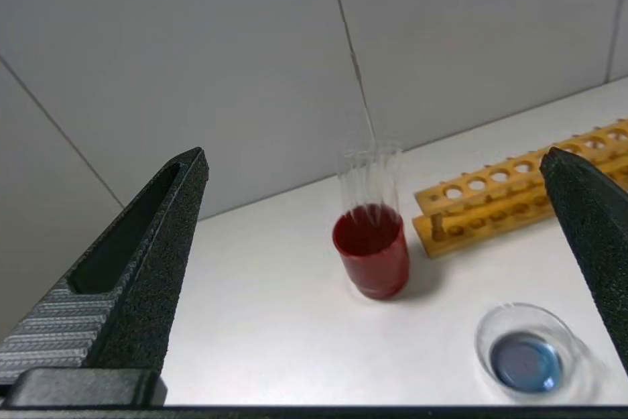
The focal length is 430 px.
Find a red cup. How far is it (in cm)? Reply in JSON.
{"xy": [372, 225], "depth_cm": 50.8}
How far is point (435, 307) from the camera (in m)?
0.494
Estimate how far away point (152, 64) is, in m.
0.545
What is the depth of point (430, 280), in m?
0.521
